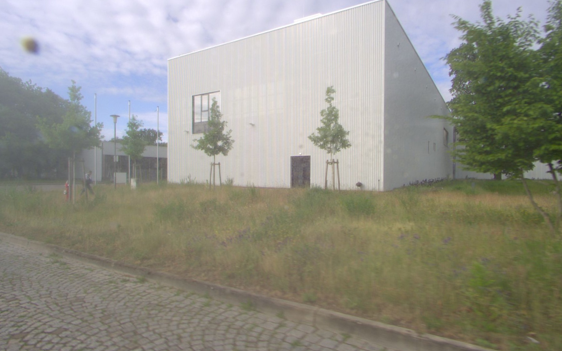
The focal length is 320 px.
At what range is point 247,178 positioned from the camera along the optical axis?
31.8 metres

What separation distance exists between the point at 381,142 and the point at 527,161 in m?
19.4

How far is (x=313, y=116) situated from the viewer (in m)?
28.0

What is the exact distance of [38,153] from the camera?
42.0m

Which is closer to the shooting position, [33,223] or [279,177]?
[33,223]

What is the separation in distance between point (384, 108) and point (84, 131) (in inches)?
787

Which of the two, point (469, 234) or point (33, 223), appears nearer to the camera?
point (469, 234)

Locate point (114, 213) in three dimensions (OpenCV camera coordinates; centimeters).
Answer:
(-508, 113, 979)

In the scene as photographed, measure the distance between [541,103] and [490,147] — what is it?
112 centimetres

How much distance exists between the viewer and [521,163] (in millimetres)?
6141

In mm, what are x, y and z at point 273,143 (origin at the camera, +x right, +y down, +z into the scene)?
(-707, -2912, 30264)

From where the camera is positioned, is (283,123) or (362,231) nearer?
(362,231)

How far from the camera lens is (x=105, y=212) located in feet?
35.7

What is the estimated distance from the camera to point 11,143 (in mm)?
36614

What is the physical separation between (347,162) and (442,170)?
3941cm

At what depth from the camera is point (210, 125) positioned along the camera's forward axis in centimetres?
2197

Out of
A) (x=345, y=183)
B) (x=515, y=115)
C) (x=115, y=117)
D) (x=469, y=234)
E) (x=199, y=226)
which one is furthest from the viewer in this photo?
(x=345, y=183)

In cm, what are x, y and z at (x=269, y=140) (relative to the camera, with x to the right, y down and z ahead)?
(-108, -321, 3046)

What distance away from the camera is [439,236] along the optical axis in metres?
5.84

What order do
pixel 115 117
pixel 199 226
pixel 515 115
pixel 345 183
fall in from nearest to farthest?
1. pixel 515 115
2. pixel 199 226
3. pixel 115 117
4. pixel 345 183

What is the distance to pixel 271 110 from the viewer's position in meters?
30.4

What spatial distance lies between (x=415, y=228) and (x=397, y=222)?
1228mm

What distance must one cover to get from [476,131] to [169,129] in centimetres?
3614
